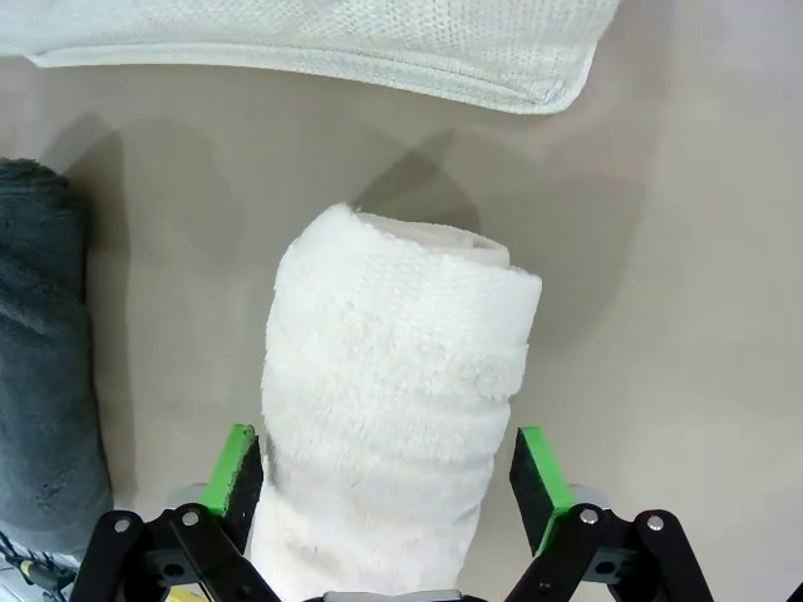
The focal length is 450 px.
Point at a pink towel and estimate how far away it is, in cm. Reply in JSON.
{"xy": [390, 403], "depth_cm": 10.8}
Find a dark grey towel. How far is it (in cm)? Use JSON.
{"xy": [45, 365], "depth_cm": 15.1}
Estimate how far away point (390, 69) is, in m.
0.14
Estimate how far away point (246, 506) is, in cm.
10.9
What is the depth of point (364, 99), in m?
0.15
